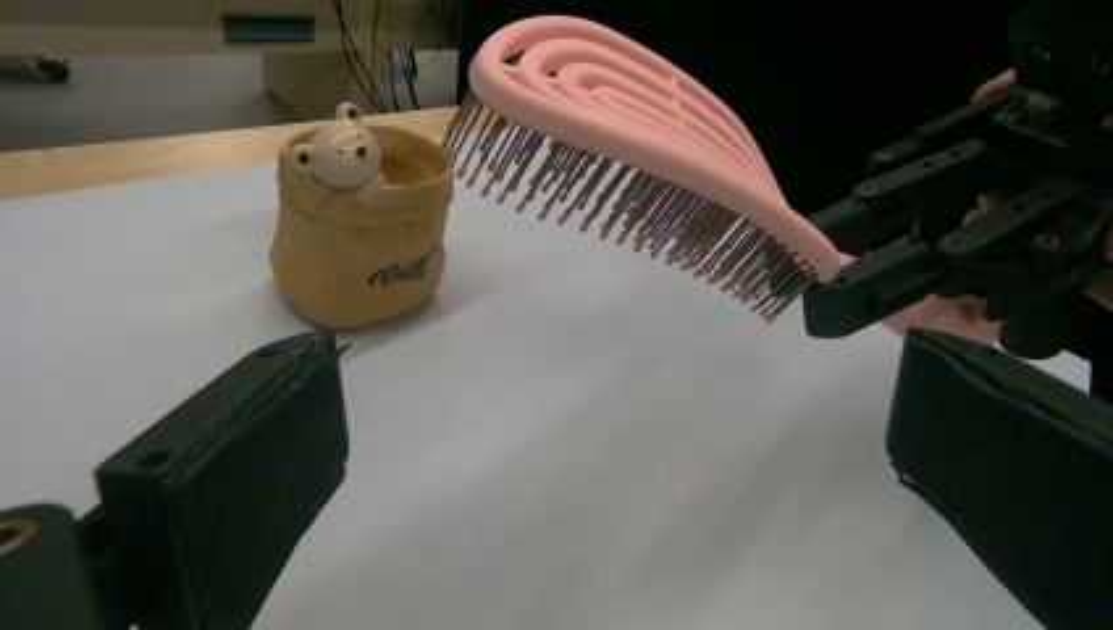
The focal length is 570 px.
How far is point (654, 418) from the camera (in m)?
0.287
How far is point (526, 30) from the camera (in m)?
0.150
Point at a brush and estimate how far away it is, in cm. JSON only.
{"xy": [591, 137], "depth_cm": 12.5}
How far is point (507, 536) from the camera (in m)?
0.217
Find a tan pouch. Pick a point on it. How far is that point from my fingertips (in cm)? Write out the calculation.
Where the fingertips would meet: at (605, 353), depth ≈ 11.4 cm
Tan pouch: at (358, 253), depth ≈ 25.3 cm
Forward = object depth - fingertip depth = 25.3 - 11.4 = 13.9 cm
Right of the fingertips ≈ -9.8 cm
Down from the fingertips ≈ -3.5 cm
Distance = √(forward² + right² + down²) = √(13.9² + (-9.8)² + (-3.5)²) = 17.4 cm
